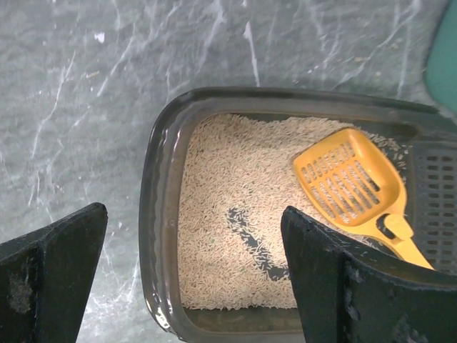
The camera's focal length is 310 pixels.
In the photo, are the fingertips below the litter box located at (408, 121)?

Yes.

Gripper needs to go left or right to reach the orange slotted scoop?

The orange slotted scoop is positioned to the gripper's right.

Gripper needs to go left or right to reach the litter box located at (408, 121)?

The litter box is positioned to the gripper's right.

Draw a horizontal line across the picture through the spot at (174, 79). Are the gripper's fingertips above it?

No.

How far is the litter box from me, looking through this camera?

In this image, the depth of the litter box is roughly 312 millimeters.

